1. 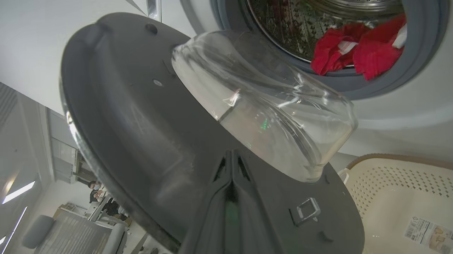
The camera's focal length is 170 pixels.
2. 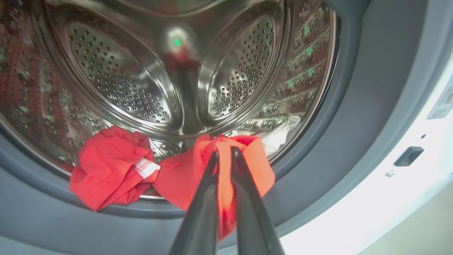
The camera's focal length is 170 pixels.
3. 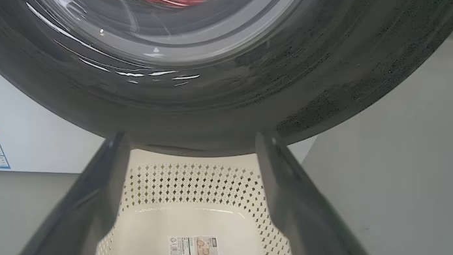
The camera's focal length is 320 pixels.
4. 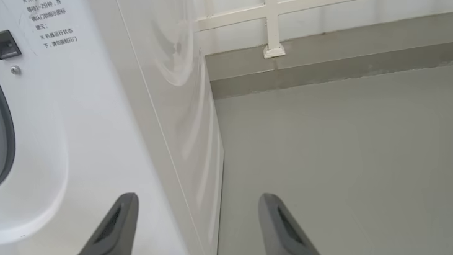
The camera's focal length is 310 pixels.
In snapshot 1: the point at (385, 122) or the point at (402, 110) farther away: point at (385, 122)
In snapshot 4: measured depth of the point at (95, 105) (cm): 26.3
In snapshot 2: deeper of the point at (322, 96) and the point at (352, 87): point at (322, 96)
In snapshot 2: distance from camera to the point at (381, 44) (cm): 10.9
